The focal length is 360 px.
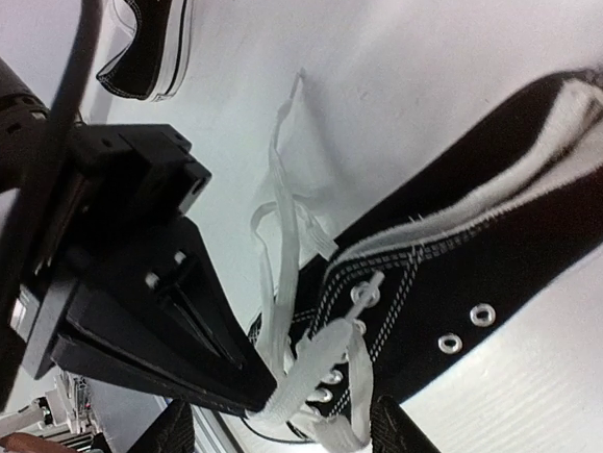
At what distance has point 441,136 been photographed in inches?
5.90

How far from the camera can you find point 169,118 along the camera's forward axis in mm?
305

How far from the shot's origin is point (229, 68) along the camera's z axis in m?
0.242

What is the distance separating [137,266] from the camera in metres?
0.104

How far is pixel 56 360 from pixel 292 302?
0.108 meters

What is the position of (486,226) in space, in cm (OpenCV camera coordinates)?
(5.7, 0.0, 10.1)

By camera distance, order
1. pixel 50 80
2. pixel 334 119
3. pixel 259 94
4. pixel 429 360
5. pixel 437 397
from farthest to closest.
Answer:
1. pixel 50 80
2. pixel 259 94
3. pixel 334 119
4. pixel 437 397
5. pixel 429 360

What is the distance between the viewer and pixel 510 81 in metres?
0.125

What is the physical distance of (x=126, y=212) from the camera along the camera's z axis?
4.06 inches

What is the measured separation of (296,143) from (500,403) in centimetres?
17.7

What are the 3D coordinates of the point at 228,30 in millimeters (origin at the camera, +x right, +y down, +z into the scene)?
(-54, -149, 241)

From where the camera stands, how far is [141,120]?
0.347m

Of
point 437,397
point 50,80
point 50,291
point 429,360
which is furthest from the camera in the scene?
point 50,80

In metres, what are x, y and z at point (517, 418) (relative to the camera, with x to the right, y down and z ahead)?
(0.101, 0.087, 0.129)

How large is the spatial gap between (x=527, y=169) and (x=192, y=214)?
25.4 cm

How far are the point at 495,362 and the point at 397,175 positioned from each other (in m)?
0.099

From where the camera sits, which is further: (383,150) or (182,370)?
(383,150)

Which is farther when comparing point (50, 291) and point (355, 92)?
point (355, 92)

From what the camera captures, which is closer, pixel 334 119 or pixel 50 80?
pixel 334 119

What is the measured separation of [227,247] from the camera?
0.259 meters

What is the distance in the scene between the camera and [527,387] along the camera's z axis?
0.127 metres

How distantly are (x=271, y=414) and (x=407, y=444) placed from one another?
6.3cm

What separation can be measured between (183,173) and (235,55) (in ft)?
0.504
